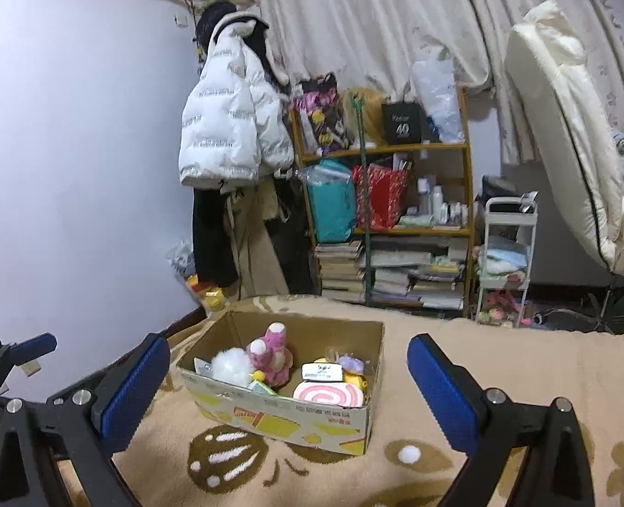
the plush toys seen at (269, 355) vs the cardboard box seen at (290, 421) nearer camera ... the cardboard box
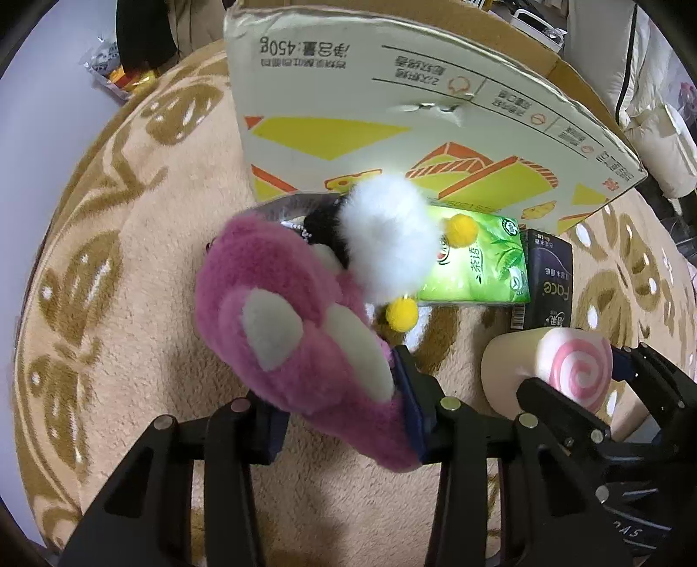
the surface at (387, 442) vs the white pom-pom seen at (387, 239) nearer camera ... the surface at (387, 442)
